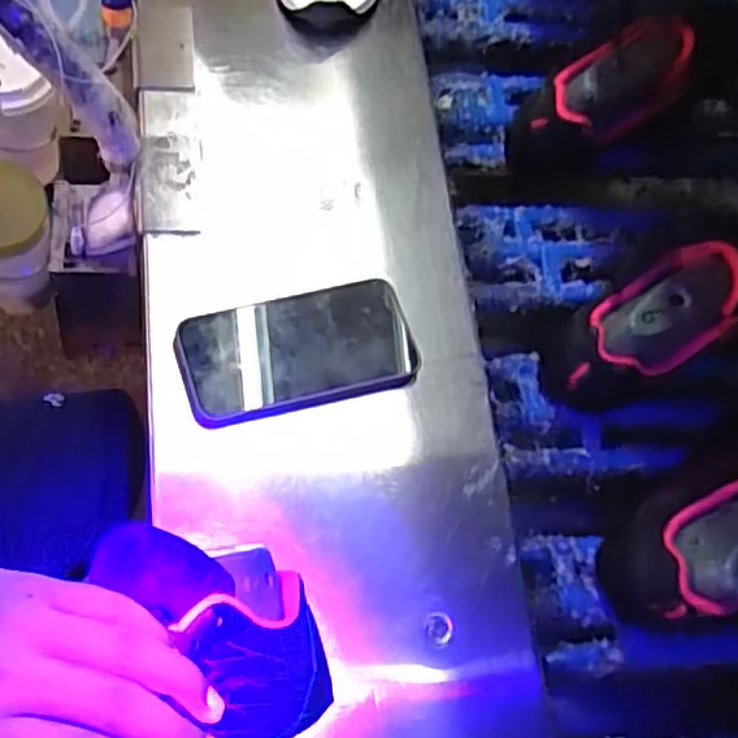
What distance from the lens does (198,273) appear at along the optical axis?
0.578 meters

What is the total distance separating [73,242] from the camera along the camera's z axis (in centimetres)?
58.6

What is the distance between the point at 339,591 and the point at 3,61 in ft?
1.640

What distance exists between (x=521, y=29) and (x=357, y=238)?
349mm

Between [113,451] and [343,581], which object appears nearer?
[343,581]

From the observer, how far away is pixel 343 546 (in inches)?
20.29

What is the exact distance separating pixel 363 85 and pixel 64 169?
276 millimetres

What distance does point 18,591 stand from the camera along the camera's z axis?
0.283 meters

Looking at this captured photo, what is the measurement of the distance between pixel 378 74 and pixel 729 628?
0.511 m

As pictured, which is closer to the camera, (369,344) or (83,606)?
(83,606)

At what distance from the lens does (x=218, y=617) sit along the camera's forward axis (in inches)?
13.39

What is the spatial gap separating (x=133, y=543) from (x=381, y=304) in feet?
0.960

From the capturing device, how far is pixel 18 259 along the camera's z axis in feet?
1.966

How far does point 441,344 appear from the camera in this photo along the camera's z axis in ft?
1.960

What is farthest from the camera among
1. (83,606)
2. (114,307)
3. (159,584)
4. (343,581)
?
(114,307)

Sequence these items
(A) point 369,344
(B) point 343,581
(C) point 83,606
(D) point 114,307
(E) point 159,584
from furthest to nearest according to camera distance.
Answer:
(D) point 114,307 > (A) point 369,344 > (B) point 343,581 > (E) point 159,584 > (C) point 83,606

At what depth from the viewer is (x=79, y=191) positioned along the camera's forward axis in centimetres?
63.0

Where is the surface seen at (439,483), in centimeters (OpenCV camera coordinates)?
(4.3, 8.0, 54.7)

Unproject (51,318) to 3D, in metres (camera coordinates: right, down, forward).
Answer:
(-0.574, -0.090, 1.322)

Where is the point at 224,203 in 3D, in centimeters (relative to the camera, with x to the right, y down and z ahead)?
(-11.6, -12.7, 60.4)

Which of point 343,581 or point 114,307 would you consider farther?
point 114,307

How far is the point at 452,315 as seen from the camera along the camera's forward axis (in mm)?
615

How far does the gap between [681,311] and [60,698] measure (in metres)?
0.484
